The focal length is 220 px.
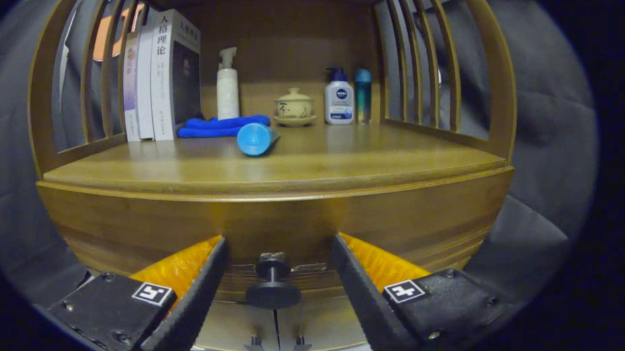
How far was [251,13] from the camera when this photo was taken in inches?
13.27

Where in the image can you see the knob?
[273,286]

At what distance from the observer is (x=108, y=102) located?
0.672 ft

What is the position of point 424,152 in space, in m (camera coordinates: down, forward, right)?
(-0.024, 0.208, 0.121)

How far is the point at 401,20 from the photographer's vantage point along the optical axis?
0.985 feet

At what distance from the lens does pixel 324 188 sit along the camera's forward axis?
0.138 meters

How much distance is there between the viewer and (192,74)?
0.336m

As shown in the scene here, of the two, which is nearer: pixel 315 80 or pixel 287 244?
pixel 287 244

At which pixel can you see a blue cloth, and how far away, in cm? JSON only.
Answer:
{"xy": [221, 124], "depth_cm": 31.1}

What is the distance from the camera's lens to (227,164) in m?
0.168

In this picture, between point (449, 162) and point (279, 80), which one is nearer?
point (449, 162)

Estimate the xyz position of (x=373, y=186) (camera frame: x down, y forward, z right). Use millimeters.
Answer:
(9, 143, 41)

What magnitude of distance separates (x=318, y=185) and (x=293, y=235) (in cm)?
4.2

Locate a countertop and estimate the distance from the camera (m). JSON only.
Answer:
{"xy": [355, 157], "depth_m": 0.188}

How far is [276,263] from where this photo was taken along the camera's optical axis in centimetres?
13.4

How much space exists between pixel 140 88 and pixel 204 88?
0.574 ft

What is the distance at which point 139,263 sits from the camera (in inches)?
5.29

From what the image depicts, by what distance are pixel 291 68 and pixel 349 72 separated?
135 mm

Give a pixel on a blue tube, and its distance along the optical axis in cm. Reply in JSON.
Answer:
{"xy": [255, 139], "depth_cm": 18.6}

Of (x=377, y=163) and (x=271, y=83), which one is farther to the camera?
(x=271, y=83)

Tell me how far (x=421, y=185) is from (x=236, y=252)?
0.145 meters
